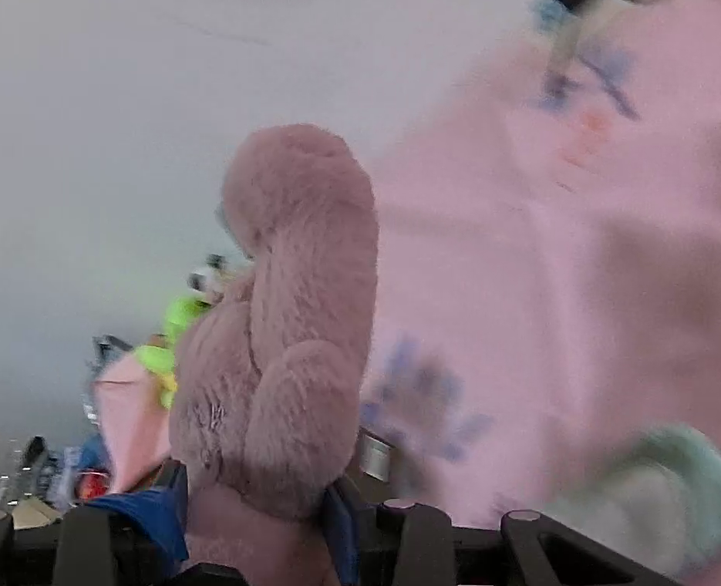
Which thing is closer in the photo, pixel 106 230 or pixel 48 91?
pixel 48 91

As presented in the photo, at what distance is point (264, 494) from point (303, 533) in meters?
0.014

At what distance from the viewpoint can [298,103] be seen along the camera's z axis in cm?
66.9

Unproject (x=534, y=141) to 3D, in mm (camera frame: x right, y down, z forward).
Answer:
(148, -127, 458)

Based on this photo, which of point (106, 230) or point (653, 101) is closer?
point (653, 101)

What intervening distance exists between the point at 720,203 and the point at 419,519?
272 millimetres

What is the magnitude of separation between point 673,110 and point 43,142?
2.525 feet

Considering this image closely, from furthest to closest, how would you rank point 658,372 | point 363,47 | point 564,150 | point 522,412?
point 363,47
point 564,150
point 522,412
point 658,372

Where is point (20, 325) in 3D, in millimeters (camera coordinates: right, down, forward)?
(-686, 57, 1023)

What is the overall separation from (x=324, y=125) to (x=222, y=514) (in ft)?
2.023

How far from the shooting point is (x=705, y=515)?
0.186m

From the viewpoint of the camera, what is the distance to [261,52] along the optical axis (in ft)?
2.042

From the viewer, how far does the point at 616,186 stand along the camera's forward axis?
349mm

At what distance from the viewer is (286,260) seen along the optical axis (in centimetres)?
13.8

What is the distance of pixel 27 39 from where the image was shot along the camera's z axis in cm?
60.0

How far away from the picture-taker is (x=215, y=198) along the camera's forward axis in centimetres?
78.2

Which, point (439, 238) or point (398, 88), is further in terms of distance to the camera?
point (398, 88)

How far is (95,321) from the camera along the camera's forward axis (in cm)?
99.5

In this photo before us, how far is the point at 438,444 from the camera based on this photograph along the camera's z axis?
370mm

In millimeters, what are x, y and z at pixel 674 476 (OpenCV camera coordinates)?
(129, 68, 198)

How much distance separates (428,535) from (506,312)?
31.0 cm

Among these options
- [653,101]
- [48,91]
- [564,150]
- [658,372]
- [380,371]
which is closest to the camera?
[658,372]

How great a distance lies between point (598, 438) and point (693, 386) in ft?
0.187
